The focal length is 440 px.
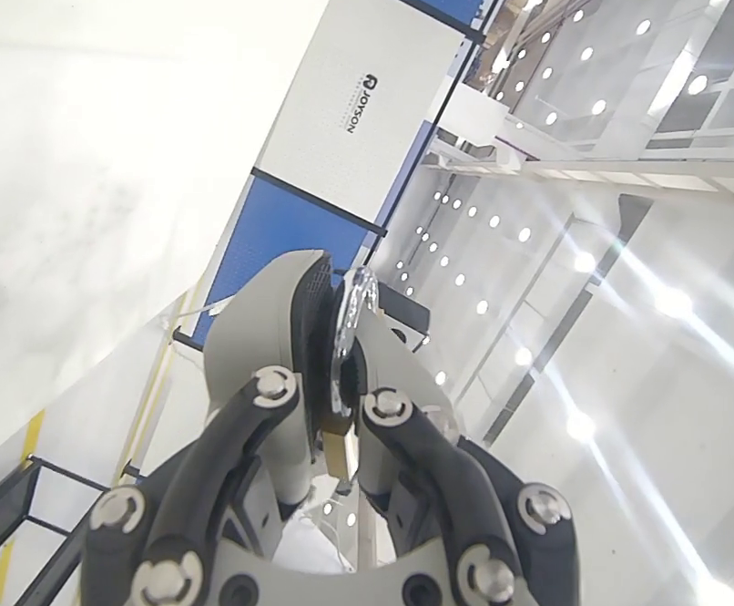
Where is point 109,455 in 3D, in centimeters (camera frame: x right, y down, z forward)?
(-213.4, 126.6, 346.3)

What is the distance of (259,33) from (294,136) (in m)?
2.72

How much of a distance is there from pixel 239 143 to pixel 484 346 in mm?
10307

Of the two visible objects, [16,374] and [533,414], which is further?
[533,414]

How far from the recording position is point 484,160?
11.20 metres

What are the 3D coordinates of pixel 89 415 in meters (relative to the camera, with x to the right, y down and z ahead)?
(-1.722, 0.698, 2.582)

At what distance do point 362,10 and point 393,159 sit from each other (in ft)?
3.08

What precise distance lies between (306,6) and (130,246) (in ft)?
1.21

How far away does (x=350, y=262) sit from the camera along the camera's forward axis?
3.26 meters

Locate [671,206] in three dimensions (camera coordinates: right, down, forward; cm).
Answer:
(534.9, -169.3, 771.2)

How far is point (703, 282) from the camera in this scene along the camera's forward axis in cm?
688.6

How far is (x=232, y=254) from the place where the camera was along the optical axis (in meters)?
3.27

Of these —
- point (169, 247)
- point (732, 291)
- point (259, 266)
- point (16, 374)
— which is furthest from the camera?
point (732, 291)

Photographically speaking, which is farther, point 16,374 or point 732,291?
point 732,291

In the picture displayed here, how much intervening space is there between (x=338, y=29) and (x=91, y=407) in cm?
283.1

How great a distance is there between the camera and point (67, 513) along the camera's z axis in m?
2.83

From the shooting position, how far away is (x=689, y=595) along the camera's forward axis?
566.6 centimetres

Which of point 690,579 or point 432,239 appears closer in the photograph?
point 690,579

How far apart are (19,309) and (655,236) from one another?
9.34 meters

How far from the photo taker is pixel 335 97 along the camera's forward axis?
2.86 metres

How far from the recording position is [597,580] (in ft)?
22.07

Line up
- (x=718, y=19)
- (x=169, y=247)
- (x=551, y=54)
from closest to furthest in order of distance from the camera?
(x=169, y=247)
(x=718, y=19)
(x=551, y=54)

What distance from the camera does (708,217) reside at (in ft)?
23.20
